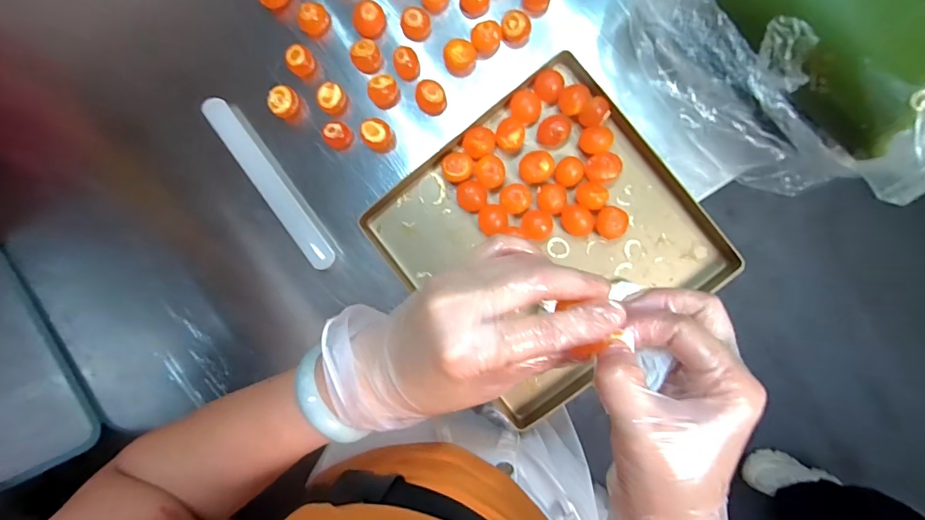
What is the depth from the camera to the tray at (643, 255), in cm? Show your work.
Opposite edges: (415, 168), (590, 385)
True size parallel to the image plane ≈ 29.0 cm
Apparent size = sqrt((590 - 415)^2 + (385 - 168)^2) = 279 px
Focal length ≈ 440 px
Distance from the camera = focal length * true size / apparent size = 440 * 29.0 / 279 = 45.7 cm
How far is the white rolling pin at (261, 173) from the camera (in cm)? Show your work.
Opposite edges: (211, 97), (332, 265)
True size parallel to the image plane ≈ 22.8 cm
Apparent size = sqrt((332 - 211)^2 + (265 - 97)^2) = 207 px
Distance from the camera = focal length * true size / apparent size = 440 * 22.8 / 207 = 48.5 cm
